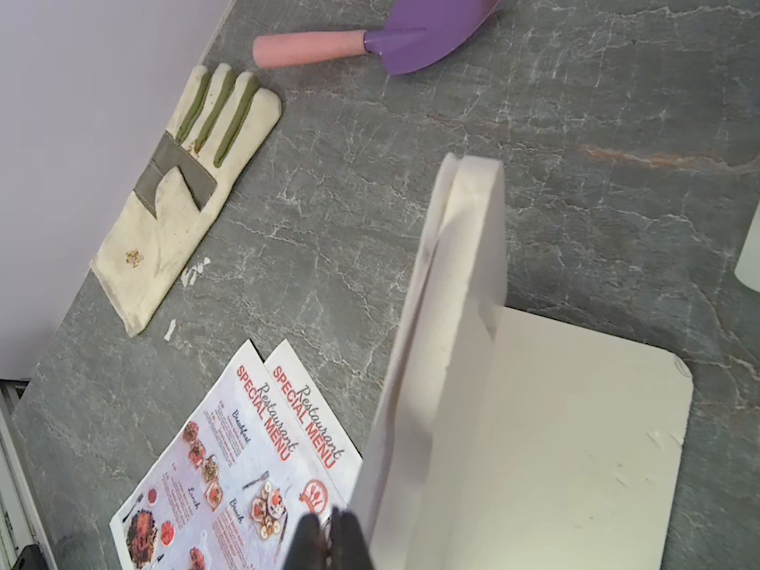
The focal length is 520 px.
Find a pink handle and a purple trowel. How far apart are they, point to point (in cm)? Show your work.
Pink handle: at (320, 44), depth ~ 42.9 cm
Purple trowel: at (439, 12), depth ~ 38.0 cm
Difference in the image plane ~ 8.6 cm
Depth difference = 42.9 - 38.0 = 4.9 cm
Total distance = sqrt(difference in the image plane**2 + depth difference**2) = sqrt(8.6**2 + 4.9**2) = 9.9 cm
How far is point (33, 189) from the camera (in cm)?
55.1
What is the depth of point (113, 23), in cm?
53.4
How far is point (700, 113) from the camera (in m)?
0.277
